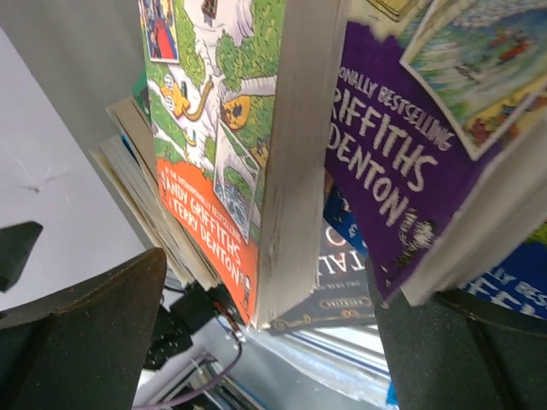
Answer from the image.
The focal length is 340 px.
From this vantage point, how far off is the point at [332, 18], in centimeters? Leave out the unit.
9.6
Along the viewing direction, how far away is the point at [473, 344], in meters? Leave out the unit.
0.071
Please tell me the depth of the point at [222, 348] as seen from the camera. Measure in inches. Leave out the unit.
28.9
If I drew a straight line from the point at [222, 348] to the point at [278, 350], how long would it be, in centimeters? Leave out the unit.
29.9
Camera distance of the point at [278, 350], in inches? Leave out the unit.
18.9
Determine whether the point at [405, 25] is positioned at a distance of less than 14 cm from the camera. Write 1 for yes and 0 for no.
1
